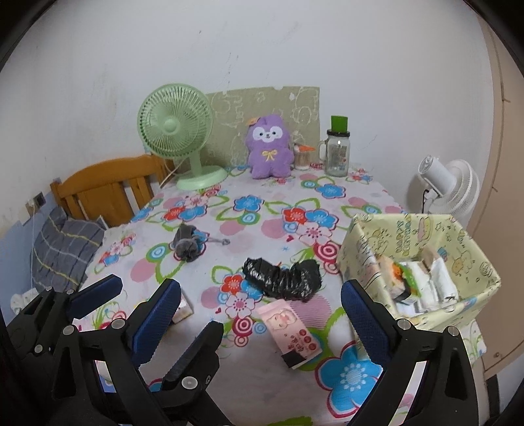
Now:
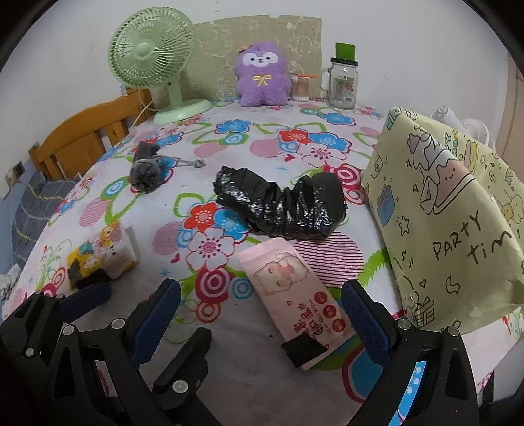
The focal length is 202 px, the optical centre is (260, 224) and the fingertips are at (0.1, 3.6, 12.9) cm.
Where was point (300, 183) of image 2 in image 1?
[293, 268]
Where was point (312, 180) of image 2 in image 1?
[300, 266]
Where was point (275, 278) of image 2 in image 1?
[278, 322]
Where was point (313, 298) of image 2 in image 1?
[298, 332]
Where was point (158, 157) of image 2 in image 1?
[196, 236]
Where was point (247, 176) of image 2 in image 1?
[263, 264]
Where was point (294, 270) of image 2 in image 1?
[289, 318]
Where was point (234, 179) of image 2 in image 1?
[255, 266]
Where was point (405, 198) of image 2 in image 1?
[355, 277]
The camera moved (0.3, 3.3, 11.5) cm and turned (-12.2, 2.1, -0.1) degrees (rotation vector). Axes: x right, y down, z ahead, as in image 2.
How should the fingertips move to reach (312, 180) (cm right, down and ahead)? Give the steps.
In image 1: (300, 266)
Lens distortion: too large to triangulate
Estimated depth: about 15.0 cm
Right of the camera: about 4.0 cm
Down from the camera: about -3.4 cm
Offset = (right, down, depth) - fingertips = (4.0, -3.4, 15.0) - (0.1, 3.6, 12.9) = (3.9, -7.0, 2.1) cm
If I closed now, would that point be between the fingertips? no
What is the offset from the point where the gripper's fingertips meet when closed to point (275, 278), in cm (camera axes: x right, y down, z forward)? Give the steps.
In image 1: (278, 322)
Lens distortion: small
With the camera's turn undone = (278, 322) rotated by (12.2, -2.1, 0.1) degrees = (269, 273)
Disparity in x = 269 - 275 = -6 px, too small to triangulate
Estimated depth: about 12.9 cm
Right of the camera = (x - centre x) * depth / focal length = (275 - 260) * 12.9 / 202 = 1.0 cm
Down from the camera = (y - centre y) * depth / focal length = (278 - 224) * 12.9 / 202 = 3.4 cm
Offset = (right, down, depth) - fingertips = (1.0, 3.4, 12.9) - (0.1, 3.6, 12.9) = (0.9, -0.2, 0.0) cm
If I closed now, would that point be between the fingertips? yes
